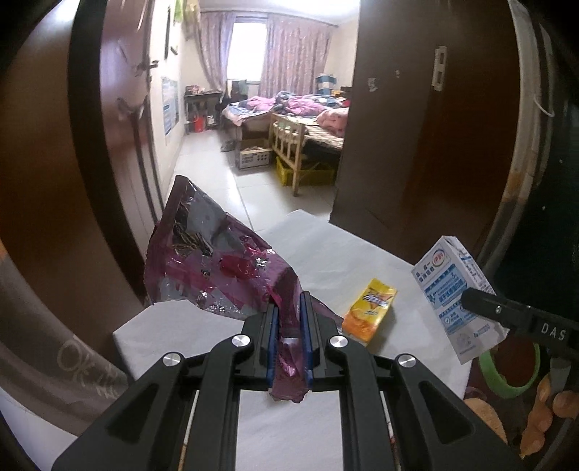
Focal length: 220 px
> Figure out whether the spot at (x=285, y=171) or the spot at (x=210, y=238) is nearer the camera. Use a full sentence.
The spot at (x=210, y=238) and the spot at (x=285, y=171) differ in depth, and the closer of them is the spot at (x=210, y=238).
> Measure the straight-line distance from the pink foil snack bag at (x=213, y=261) to the spot at (x=427, y=341). Use a full sentence.
The direct distance between the pink foil snack bag at (x=213, y=261) and the spot at (x=427, y=341) works out to 15.5 inches.
> Tell me how far into the scene the pink foil snack bag at (x=213, y=261) sits, measured from the camera. Use a full sentence.
The pink foil snack bag at (x=213, y=261) has a depth from the camera of 4.4 inches.
> At what distance from the camera does the spot at (x=351, y=361) appear? Use a full sentence.
The spot at (x=351, y=361) is at a depth of 2.5 inches.
